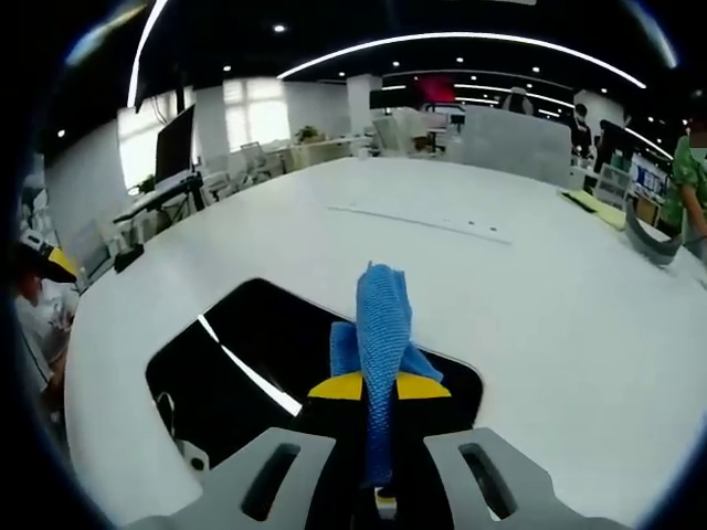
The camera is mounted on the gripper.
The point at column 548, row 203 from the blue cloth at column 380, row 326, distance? Close to 531 millimetres.
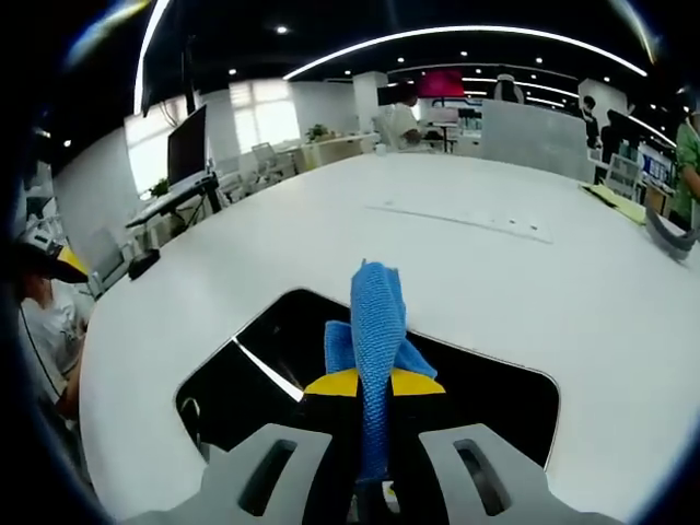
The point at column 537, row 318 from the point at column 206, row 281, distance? Close to 365 millimetres.
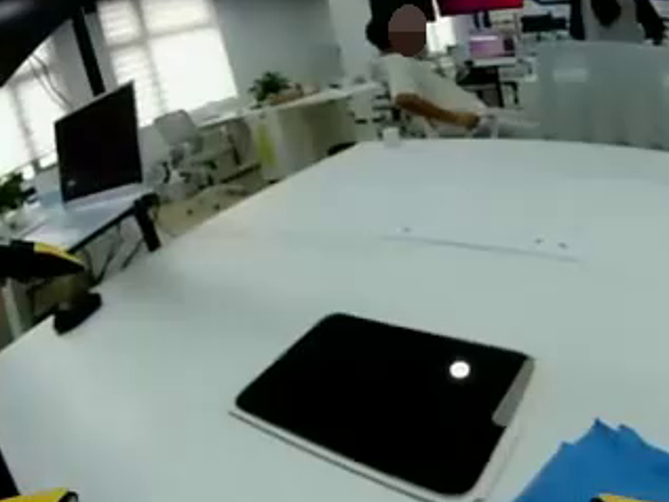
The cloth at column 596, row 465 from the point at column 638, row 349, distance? Close to 149 millimetres.
